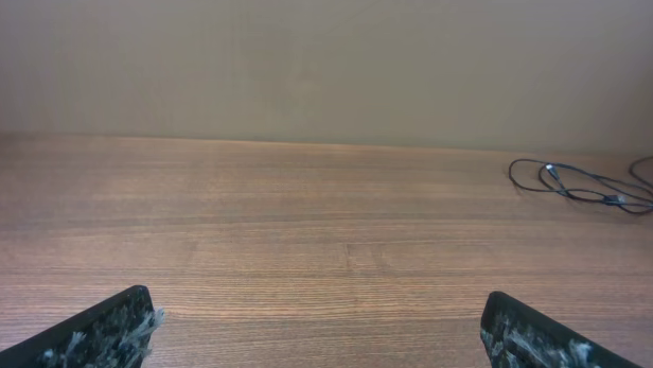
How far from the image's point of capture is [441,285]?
0.345m

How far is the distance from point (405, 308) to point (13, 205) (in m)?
0.460

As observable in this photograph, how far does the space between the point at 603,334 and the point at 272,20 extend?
1.825ft

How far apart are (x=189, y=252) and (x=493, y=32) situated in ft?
1.862

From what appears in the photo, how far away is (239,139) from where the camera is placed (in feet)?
2.039

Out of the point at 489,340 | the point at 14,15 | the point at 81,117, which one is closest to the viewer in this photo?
the point at 489,340

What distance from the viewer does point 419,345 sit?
284 mm

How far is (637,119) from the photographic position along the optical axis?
670 mm

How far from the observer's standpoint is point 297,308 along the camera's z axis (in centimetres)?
30.7

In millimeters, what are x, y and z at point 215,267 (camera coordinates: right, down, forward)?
(-111, 84, 342)

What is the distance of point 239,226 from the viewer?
0.400 metres

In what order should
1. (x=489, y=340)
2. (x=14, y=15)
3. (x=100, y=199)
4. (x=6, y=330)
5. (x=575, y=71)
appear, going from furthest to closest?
1. (x=575, y=71)
2. (x=14, y=15)
3. (x=100, y=199)
4. (x=6, y=330)
5. (x=489, y=340)

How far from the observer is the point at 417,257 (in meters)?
0.379

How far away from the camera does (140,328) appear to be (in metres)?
0.087

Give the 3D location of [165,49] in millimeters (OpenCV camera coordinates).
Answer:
(-253, -212, 536)

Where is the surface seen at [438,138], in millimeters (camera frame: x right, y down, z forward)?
(213, -87, 656)

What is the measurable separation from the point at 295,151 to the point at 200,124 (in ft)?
0.574

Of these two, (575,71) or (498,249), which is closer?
(498,249)

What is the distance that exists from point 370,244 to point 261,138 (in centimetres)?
32.5

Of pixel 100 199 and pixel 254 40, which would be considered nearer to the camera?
pixel 100 199

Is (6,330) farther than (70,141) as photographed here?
No

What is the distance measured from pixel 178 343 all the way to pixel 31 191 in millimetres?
324

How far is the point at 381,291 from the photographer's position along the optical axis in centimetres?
33.3
